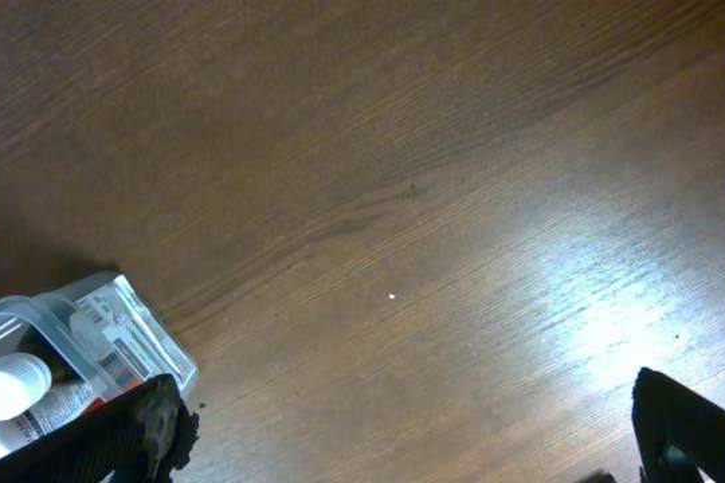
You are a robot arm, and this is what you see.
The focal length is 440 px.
Q1. Give me the side offset to the white cap at (x=11, y=383), measured from the fingertips. A rough figure will do.
A1. left 195 mm

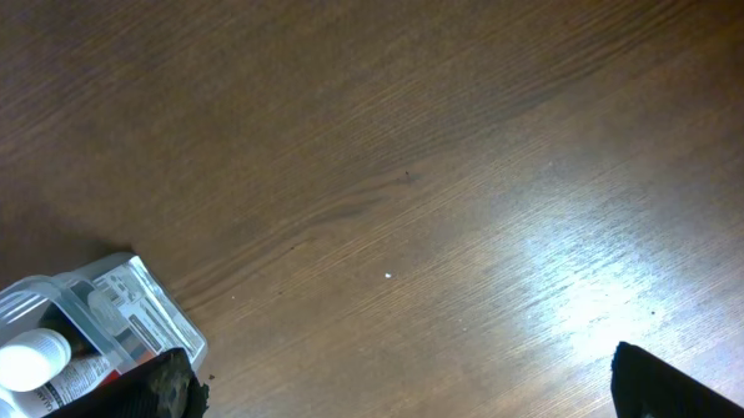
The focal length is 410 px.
Q2. Give me the side offset to the white cap at (x=31, y=357), measured from the fingertips. A rough figure will do.
A2. left 196 mm

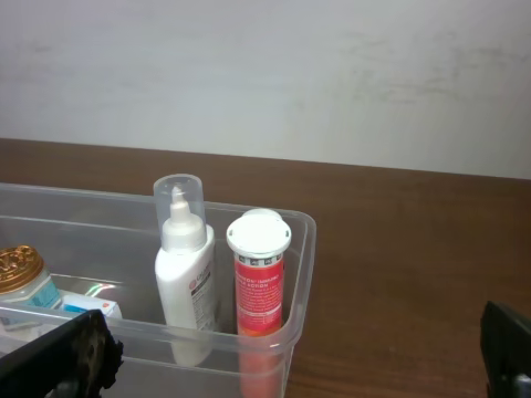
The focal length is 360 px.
Q3. Give me the side offset to the white bottle, measured from the fingertips. A rough figure will do.
A3. left 63 mm

